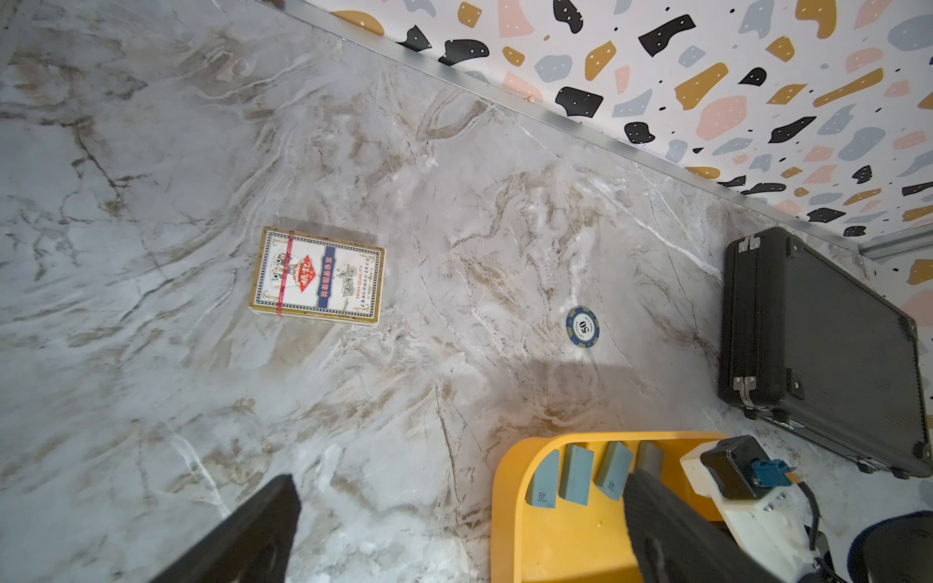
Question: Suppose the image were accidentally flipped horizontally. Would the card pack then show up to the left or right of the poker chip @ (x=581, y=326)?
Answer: Right

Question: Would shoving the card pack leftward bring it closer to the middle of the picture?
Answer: No

